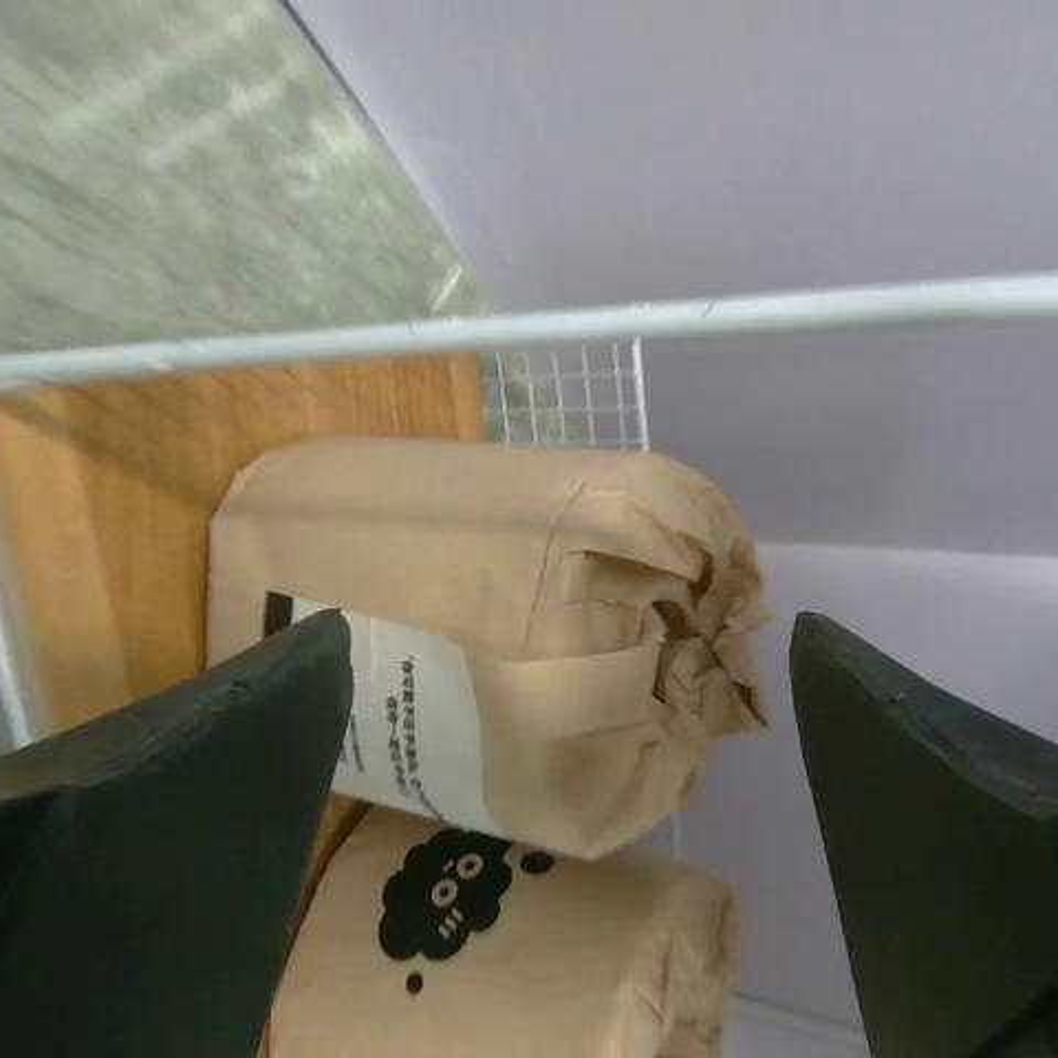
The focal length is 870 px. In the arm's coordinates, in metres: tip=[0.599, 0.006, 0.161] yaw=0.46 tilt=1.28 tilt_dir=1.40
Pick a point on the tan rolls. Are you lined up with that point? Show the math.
Tan rolls: pixel (497, 618)
Where the gripper would land if it went straight down: (100, 600)
Error right in the image ~ 0.025 m
Error up in the image ~ -0.001 m
Image right, in the arm's axes = (cos(yaw), sin(yaw)) = (cos(0.46), sin(0.46)) = (0.896, 0.444)
Image up, in the arm's axes = (-sin(yaw), cos(yaw)) = (-0.444, 0.896)
Move = error right * image right + error up * image up = 0.025 * (0.896, 0.444) + (-0.001) * (-0.444, 0.896) = (0.023, 0.010) m
New position = tip + move = (0.599, 0.006) + (0.023, 0.010) = (0.622, 0.016) m
Length of the move = sqrt(0.023**2 + 0.010**2) = 0.025 m
Lined up (within 0.02 m)? 0.025 >= 0.02, so no
